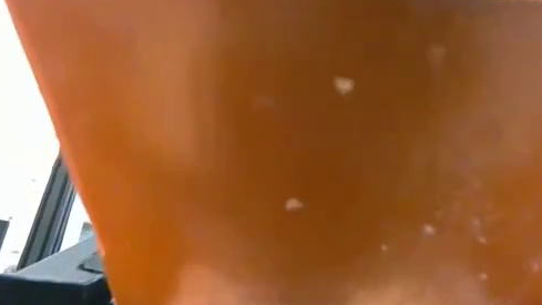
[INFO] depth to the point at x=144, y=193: 5.3 centimetres
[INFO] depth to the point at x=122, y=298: 6.2 centimetres
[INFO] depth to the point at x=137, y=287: 6.0 centimetres
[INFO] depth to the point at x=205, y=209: 5.3 centimetres
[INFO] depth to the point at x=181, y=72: 4.6 centimetres
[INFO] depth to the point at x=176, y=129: 4.9 centimetres
